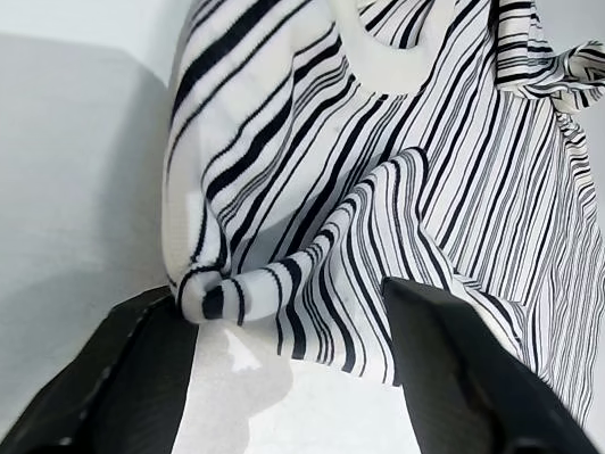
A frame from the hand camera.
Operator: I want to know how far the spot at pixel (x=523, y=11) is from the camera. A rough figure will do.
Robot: 24 cm
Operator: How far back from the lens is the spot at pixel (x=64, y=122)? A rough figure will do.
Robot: 9 cm
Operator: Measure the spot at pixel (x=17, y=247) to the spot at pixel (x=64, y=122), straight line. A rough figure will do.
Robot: 3 cm
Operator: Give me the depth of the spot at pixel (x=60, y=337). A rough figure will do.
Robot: 8 cm
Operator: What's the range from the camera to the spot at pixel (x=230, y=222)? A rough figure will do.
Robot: 10 cm
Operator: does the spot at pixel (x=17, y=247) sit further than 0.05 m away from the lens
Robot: yes
